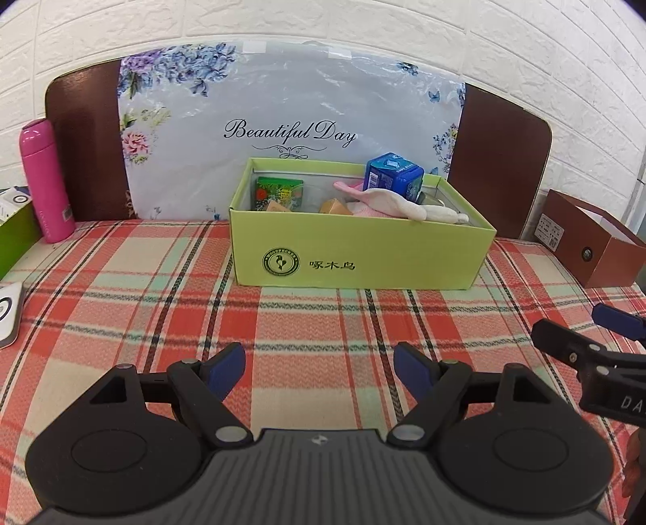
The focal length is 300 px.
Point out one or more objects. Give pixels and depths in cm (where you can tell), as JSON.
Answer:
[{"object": "green packet", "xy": [279, 194], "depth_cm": 37.9}, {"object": "lime-green box", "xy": [359, 254], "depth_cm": 28.5}, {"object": "blue packet", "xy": [393, 175], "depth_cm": 32.2}, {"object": "pink bottle", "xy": [46, 181]}]

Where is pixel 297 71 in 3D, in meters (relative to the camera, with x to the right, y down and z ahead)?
(-0.026, -0.248, 0.307)

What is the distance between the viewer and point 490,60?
1.029 feet

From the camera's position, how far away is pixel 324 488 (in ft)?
0.146

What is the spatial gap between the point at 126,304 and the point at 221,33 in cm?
34.9

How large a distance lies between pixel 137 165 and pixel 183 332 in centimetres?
26.7

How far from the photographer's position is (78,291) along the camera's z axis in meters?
0.257

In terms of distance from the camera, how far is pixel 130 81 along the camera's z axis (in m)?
0.276

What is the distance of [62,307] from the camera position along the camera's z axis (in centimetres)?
23.5

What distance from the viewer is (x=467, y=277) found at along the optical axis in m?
0.321

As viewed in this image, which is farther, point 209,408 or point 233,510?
point 209,408

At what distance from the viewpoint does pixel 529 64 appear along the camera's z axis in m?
0.308

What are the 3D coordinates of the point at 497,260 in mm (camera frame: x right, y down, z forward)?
(270, -20, 395)

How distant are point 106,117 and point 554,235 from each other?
30.37 inches

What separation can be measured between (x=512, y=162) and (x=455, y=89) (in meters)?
0.163

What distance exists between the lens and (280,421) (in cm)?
19.7

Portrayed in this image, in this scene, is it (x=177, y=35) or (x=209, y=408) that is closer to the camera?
(x=209, y=408)

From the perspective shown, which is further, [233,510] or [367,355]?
[367,355]
